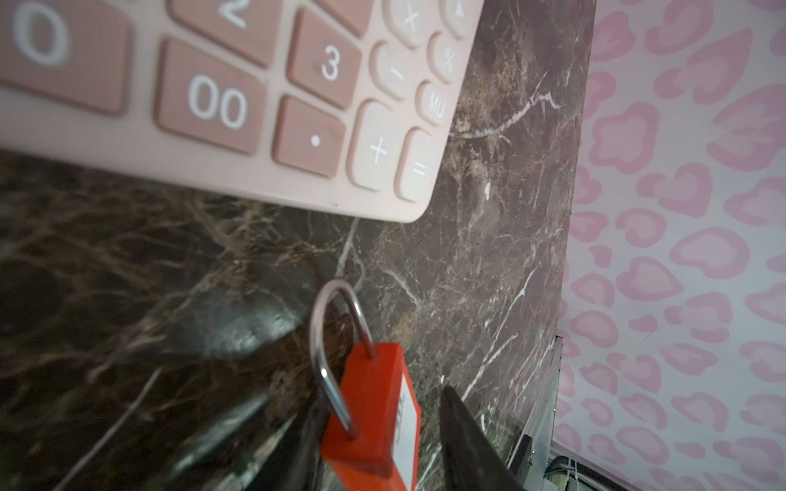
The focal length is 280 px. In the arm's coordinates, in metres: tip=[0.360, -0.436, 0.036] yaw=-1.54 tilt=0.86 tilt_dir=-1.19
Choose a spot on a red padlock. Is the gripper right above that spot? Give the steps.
Red padlock: pixel (369, 408)
Spot straight below the gripper: (379, 404)
Error right in the picture: about -0.007 m
Error up in the picture: about 0.004 m
Picture right, in the arm's axes = (cos(yaw), sin(yaw)) = (cos(-1.54), sin(-1.54)) = (0.031, -1.000)
Picture up, in the arm's axes = (-sin(yaw), cos(yaw)) = (1.000, 0.031)
Move = error right * picture right + error up * picture up = -0.007 * (0.031, -1.000) + 0.004 * (1.000, 0.031) = (0.004, 0.007) m
Target = tip + move = (0.360, -0.436) + (0.004, 0.007) = (0.364, -0.429) m
Distance to move = sqrt(0.004^2 + 0.007^2) = 0.008 m
Lined up (within 0.02 m)? 0.008 < 0.02, so yes
